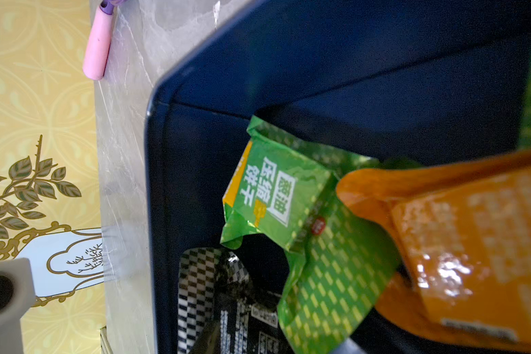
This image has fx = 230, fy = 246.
> please estimate depth for the black cookie packet at (246, 343)
9.2cm.
